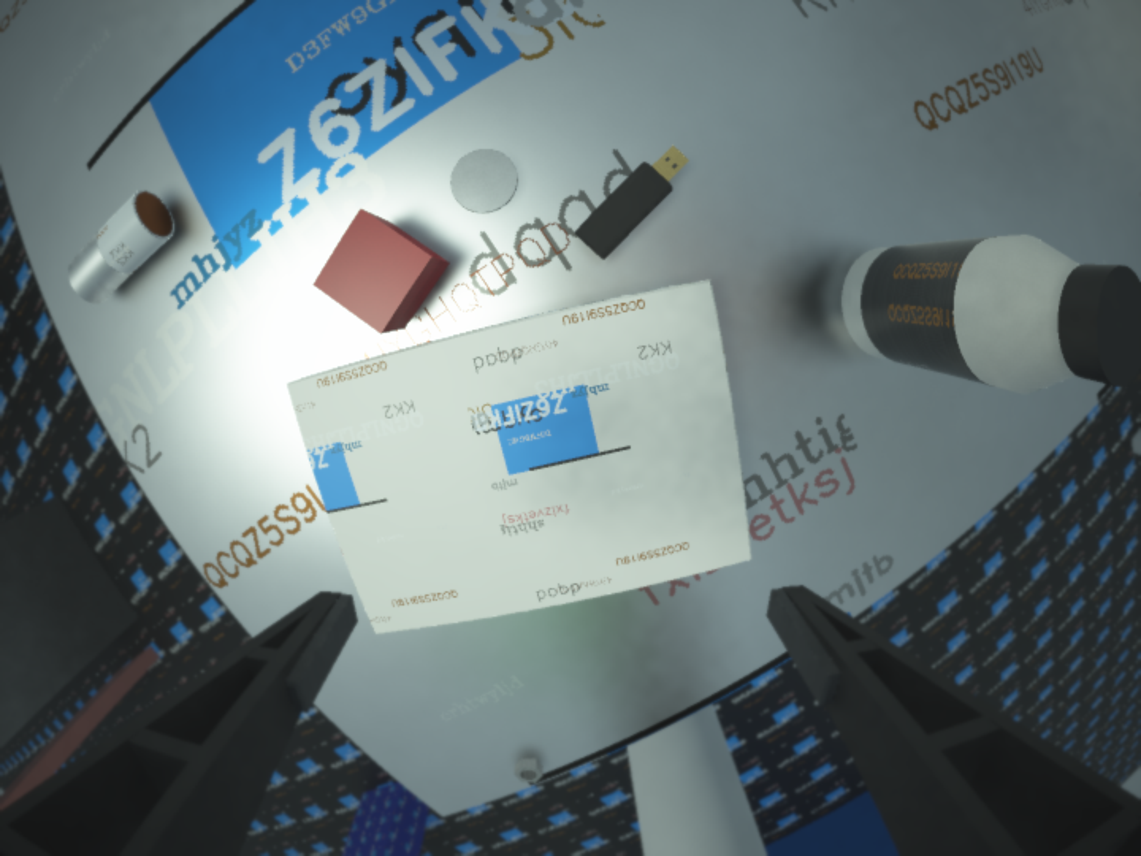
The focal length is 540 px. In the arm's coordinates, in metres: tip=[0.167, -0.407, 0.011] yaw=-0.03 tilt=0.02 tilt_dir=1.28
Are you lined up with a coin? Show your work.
Coin: at (484, 181)
Where the gripper would land: (558, 462)
Error right in the picture ~ -0.026 m
Error up in the picture ~ 0.098 m
Picture right, in the arm's axes = (cos(yaw), sin(yaw)) = (cos(-0.03), sin(-0.03)) = (1.000, -0.030)
Picture up, in the arm's axes = (-sin(yaw), cos(yaw)) = (0.030, 1.000)
Move = error right * picture right + error up * picture up = -0.026 * (1.000, -0.030) + 0.098 * (0.030, 1.000) = (-0.023, 0.099) m
New position = tip + move = (0.167, -0.407) + (-0.023, 0.099) = (0.144, -0.308) m
Distance to move = sqrt((-0.023)**2 + 0.099**2) = 0.102 m
Lined up (within 0.02 m)? 0.102 >= 0.02, so no
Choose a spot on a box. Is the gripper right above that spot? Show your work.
Box: at (531, 460)
Where the gripper would land: (558, 462)
Error right in the picture ~ -0.009 m
Error up in the picture ~ 0.001 m
Picture right, in the arm's axes = (cos(yaw), sin(yaw)) = (cos(-0.03), sin(-0.03)) = (1.000, -0.030)
Picture up, in the arm's axes = (-sin(yaw), cos(yaw)) = (0.030, 1.000)
Move = error right * picture right + error up * picture up = -0.009 * (1.000, -0.030) + 0.001 * (0.030, 1.000) = (-0.009, 0.001) m
New position = tip + move = (0.167, -0.407) + (-0.009, 0.001) = (0.158, -0.406) m
Distance to move = sqrt((-0.009)**2 + 0.001**2) = 0.009 m
Lined up (within 0.02 m)? 0.009 < 0.02, so yes
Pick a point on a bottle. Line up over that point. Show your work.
Bottle: at (995, 313)
Where the gripper would land: (558, 462)
Error right in the picture ~ 0.115 m
Error up in the picture ~ 0.056 m
Picture right, in the arm's axes = (cos(yaw), sin(yaw)) = (cos(-0.03), sin(-0.03)) = (1.000, -0.030)
Picture up, in the arm's axes = (-sin(yaw), cos(yaw)) = (0.030, 1.000)
Move = error right * picture right + error up * picture up = 0.115 * (1.000, -0.030) + 0.056 * (0.030, 1.000) = (0.117, 0.053) m
New position = tip + move = (0.167, -0.407) + (0.117, 0.053) = (0.284, -0.354) m
Distance to move = sqrt(0.117**2 + 0.053**2) = 0.128 m
Lined up before moving (within 0.02 m)? 0.128 >= 0.02, so no
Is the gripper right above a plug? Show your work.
Plug: at (629, 203)
Where the gripper would land: (558, 462)
Error right in the picture ~ 0.025 m
Error up in the picture ~ 0.088 m
Picture right, in the arm's axes = (cos(yaw), sin(yaw)) = (cos(-0.03), sin(-0.03)) = (1.000, -0.030)
Picture up, in the arm's axes = (-sin(yaw), cos(yaw)) = (0.030, 1.000)
Move = error right * picture right + error up * picture up = 0.025 * (1.000, -0.030) + 0.088 * (0.030, 1.000) = (0.028, 0.087) m
New position = tip + move = (0.167, -0.407) + (0.028, 0.087) = (0.195, -0.320) m
Distance to move = sqrt(0.028**2 + 0.087**2) = 0.091 m
Lined up (within 0.02 m)? 0.091 >= 0.02, so no
